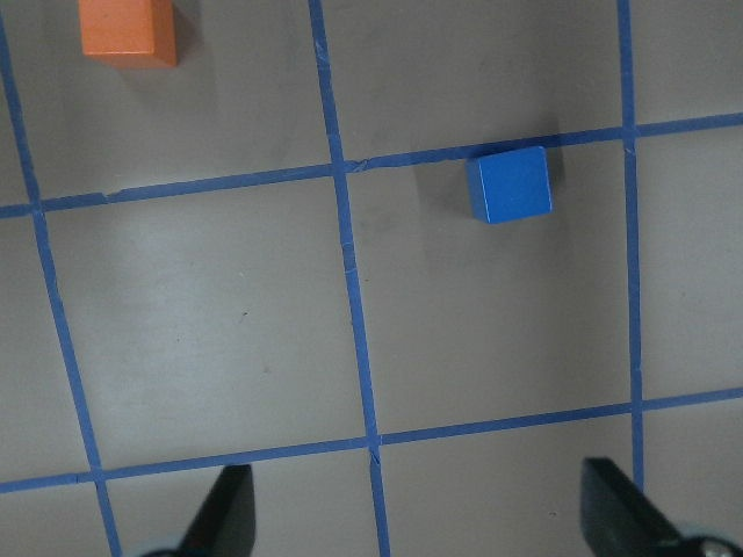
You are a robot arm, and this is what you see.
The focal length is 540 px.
Q: Identify whether the blue block at column 509, row 182 is left or right of the gripper in the image.
A) left
B) right
A: B
Q: Compute the up-down displacement of the blue block at column 509, row 182 from the gripper's pointing axis in the gripper's frame.
A) down: 10.4 cm
B) up: 10.4 cm
A: B
Q: What advance is still needed to bring the fingertips level with the blue block at column 509, row 182?
A) 24.4 cm
B) 36.6 cm
C) 55.0 cm
A: A
